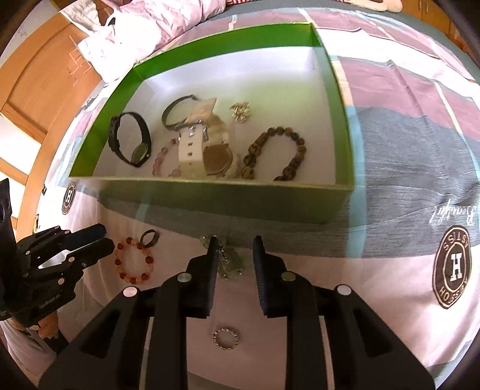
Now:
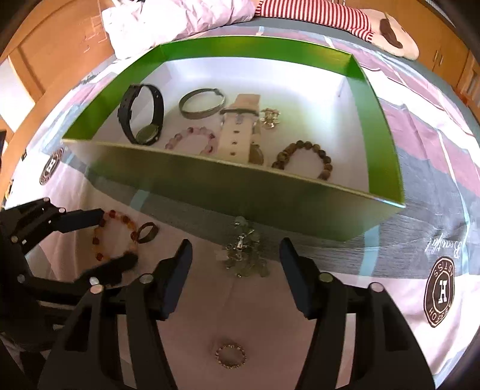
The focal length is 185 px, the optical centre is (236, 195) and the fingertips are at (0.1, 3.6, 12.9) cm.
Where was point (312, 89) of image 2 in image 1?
[285, 68]
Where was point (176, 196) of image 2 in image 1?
[167, 205]
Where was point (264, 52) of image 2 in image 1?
[235, 45]
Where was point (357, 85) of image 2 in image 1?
[321, 56]
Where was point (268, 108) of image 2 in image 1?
[237, 102]
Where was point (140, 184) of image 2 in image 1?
[141, 200]
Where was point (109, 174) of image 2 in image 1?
[116, 195]
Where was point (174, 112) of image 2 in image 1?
[159, 127]
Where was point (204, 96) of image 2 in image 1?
[182, 105]
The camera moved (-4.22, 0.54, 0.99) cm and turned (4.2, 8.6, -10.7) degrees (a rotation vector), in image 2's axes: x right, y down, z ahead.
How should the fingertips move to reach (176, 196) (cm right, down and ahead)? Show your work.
In image 1: (167, 205)
Lens distortion: small
Corrected for the turn = (167, 205) rotated by (-4.2, -8.6, 10.7) degrees = (131, 203)
Disparity in x = 131 − 176 = -45 px
Pixels from centre = 131 − 236 = -105 px
Depth = (focal length × move right − pixels from centre × move ahead) / disparity = (185 × (-4.22) − (-105) × 0.99) / (-45) = (-780.7 − (-103.95)) / (-45) = -676.75 / (-45) = 15.0 cm
Right of the camera ≈ -5.1 cm
Down from the camera ≈ 0.1 cm
Offset = (right, down, depth) − fingertips = (-5.1, 0.1, 15.0) − (0.1, 3.6, 12.9) = (-5.2, -3.5, 2.1) cm
Would the fingertips close on that exact spot? no
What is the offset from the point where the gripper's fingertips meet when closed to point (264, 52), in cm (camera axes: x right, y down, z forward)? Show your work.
In image 1: (235, 45)
Lens distortion: too large to triangulate
Estimated depth ≈ 17.9 cm
Right of the camera ≈ 3.5 cm
Down from the camera ≈ -17.9 cm
Offset = (right, down, depth) − fingertips = (3.5, -17.9, 17.9) − (0.1, 3.6, 12.9) = (3.4, -21.5, 5.0) cm
Would the fingertips close on that exact spot? no
